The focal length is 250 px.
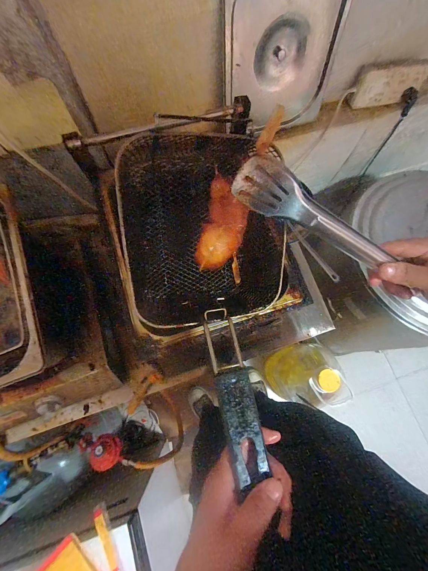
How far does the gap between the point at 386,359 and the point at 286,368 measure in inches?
23.68

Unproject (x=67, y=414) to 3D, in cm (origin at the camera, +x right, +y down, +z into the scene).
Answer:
(-34.4, 30.4, 59.9)

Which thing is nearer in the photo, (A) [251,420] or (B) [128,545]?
(A) [251,420]

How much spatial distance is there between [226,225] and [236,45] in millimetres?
503

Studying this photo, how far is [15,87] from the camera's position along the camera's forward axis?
1.341 feet

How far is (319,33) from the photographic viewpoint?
1.821ft

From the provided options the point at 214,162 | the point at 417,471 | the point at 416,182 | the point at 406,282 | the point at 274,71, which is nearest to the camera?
the point at 406,282

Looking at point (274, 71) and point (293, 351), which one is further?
point (293, 351)

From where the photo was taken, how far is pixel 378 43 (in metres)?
0.642

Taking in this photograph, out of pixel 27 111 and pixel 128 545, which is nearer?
pixel 27 111

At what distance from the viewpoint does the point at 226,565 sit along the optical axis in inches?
8.74

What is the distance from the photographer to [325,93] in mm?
668

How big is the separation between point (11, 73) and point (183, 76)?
33.1 centimetres

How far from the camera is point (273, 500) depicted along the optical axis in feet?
0.773

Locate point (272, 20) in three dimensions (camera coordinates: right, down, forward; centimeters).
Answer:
(12.0, -54.2, 51.9)

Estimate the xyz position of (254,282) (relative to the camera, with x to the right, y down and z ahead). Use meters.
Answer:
(0.065, -0.005, 0.411)

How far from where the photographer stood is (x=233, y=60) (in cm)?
54.3

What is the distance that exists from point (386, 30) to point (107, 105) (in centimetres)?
69.7

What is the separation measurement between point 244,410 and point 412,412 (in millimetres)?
1739

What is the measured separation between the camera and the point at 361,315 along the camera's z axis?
2.714 ft

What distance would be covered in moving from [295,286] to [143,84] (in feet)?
1.818

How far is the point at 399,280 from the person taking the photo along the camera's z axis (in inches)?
11.41

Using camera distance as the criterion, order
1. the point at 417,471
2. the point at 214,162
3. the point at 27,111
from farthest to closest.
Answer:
the point at 417,471 > the point at 27,111 > the point at 214,162
